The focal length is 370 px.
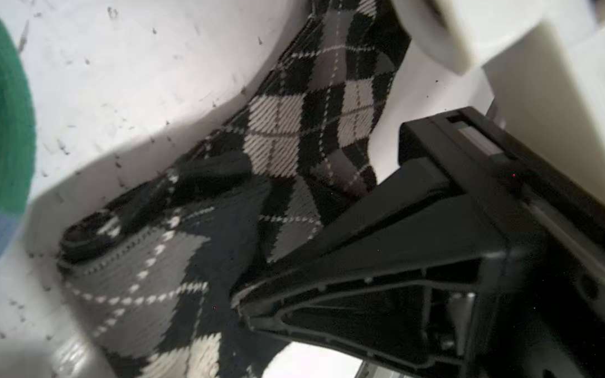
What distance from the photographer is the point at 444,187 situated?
0.130m

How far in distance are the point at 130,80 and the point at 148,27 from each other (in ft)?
0.064

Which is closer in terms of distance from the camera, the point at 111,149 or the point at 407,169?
the point at 111,149

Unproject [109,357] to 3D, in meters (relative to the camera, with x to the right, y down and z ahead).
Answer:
(-0.054, 0.044, 0.094)

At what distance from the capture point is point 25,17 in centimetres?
9.2

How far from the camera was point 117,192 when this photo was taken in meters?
0.111

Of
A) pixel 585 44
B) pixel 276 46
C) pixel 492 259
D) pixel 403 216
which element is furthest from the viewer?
pixel 276 46

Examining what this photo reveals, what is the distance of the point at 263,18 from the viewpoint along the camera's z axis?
0.173m

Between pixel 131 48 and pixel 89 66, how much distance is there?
1.6cm

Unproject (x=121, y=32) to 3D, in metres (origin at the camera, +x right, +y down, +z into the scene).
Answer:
(-0.058, -0.047, 0.115)

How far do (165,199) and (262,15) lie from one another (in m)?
0.104

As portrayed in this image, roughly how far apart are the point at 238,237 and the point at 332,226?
33 mm

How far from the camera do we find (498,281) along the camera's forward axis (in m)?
0.114

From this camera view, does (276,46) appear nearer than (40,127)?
No

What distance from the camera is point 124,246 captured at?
0.281ft

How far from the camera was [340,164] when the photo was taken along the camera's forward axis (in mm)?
185

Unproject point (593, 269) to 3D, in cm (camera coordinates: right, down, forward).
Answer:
(6.7, 1.9, 10.7)

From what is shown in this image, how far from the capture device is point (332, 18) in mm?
187

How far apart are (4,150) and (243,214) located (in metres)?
0.072

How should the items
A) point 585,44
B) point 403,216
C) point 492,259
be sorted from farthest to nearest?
point 403,216 → point 492,259 → point 585,44

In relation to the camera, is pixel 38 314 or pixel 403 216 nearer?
pixel 38 314

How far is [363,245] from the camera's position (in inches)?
4.91

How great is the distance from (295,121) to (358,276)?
76mm
